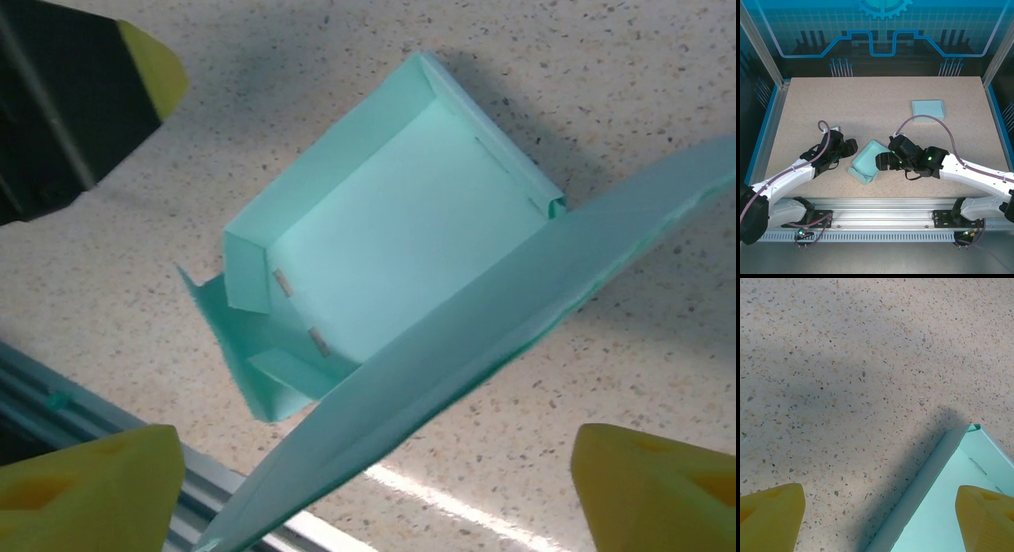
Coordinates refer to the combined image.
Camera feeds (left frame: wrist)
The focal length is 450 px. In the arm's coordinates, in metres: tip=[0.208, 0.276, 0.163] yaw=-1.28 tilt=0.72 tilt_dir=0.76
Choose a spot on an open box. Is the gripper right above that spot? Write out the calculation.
Open box: pixel (380, 253)
Going straight down, the gripper lands at: (482, 392)
Gap right in the image ≈ -0.054 m
Gap up in the image ≈ 0.077 m
Image right, in the arm's axes = (cos(yaw), sin(yaw)) = (cos(-1.28), sin(-1.28)) = (0.287, -0.958)
Image up, in the arm's axes = (-sin(yaw), cos(yaw)) = (0.958, 0.287)
Move = gap right × image right + gap up × image up = -0.054 × (0.287, -0.958) + 0.077 × (0.958, 0.287) = (0.058, 0.074) m
New position = tip + move = (0.208, 0.276) + (0.058, 0.074) = (0.266, 0.350) m
Length of the move = √(0.058² + 0.074²) = 0.094 m
Lined up (within 0.02 m)? 0.094 ≥ 0.02, so no
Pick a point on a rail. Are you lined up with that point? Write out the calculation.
Rail: pixel (67, 397)
Going straight down, the gripper lands at: (482, 392)
Gap right in the image ≈ -0.314 m
Gap up in the image ≈ -0.011 m
Image right, in the arm's axes = (cos(yaw), sin(yaw)) = (cos(-1.28), sin(-1.28)) = (0.287, -0.958)
Image up, in the arm's axes = (-sin(yaw), cos(yaw)) = (0.958, 0.287)
Move = gap right × image right + gap up × image up = -0.314 × (0.287, -0.958) + (-0.011) × (0.958, 0.287) = (-0.101, 0.298) m
New position = tip + move = (0.208, 0.276) + (-0.101, 0.298) = (0.107, 0.574) m
Length of the move = √((-0.101)² + 0.298²) = 0.315 m
Lined up (within 0.02 m)? 0.315 ≥ 0.02, so no
